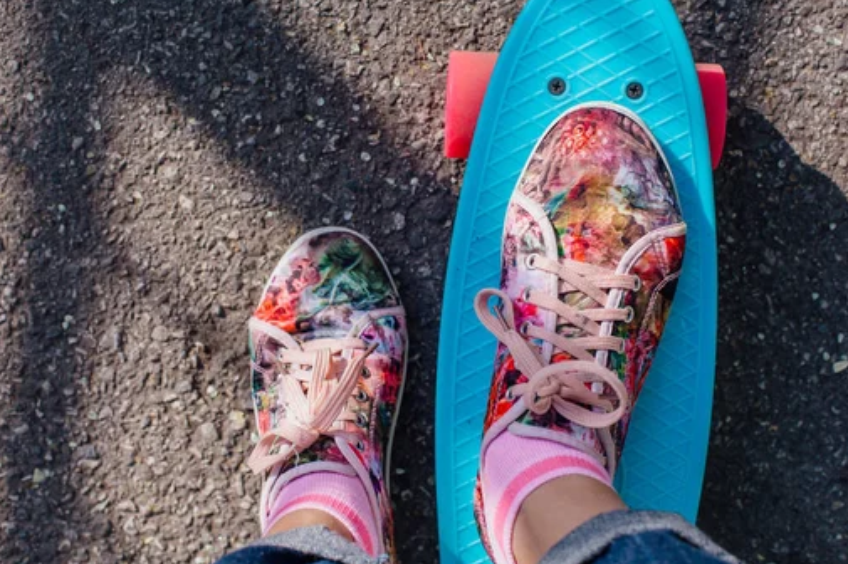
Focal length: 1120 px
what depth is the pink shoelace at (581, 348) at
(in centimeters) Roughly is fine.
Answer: Depth: 61 centimeters.
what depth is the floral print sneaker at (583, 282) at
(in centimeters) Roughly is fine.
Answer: Depth: 62 centimeters.
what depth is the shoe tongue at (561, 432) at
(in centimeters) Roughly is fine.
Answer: Depth: 59 centimeters.
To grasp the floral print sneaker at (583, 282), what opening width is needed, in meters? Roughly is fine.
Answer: The floral print sneaker at (583, 282): about 0.09 meters.
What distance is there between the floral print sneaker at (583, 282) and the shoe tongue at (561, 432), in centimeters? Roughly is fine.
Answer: Estimated: 8 centimeters.
